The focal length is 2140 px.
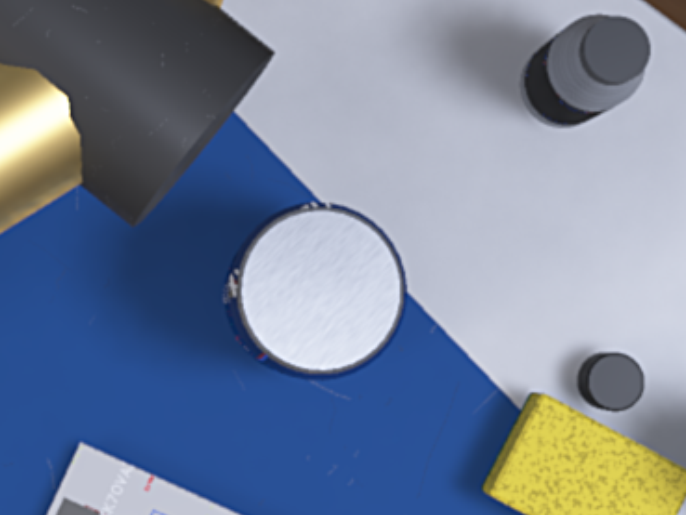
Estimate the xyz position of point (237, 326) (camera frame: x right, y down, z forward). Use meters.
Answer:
(-0.048, 0.031, 0.962)

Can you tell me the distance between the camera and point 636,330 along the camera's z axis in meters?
1.088

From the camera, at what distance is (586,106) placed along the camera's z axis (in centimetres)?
99.5

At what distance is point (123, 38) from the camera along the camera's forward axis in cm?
76.5

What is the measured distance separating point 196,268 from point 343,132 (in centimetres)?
10.1

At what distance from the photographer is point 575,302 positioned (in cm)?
108.6

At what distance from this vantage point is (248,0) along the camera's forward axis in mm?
1079

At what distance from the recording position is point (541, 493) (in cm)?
104.4

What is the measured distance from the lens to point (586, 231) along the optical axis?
1087 millimetres

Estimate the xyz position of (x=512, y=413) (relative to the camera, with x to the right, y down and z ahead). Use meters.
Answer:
(0.085, 0.079, 1.080)

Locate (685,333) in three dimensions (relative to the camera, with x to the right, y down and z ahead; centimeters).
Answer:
(17.4, 3.9, 108.9)

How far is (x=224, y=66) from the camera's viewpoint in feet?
2.537

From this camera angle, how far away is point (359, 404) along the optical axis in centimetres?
107.5
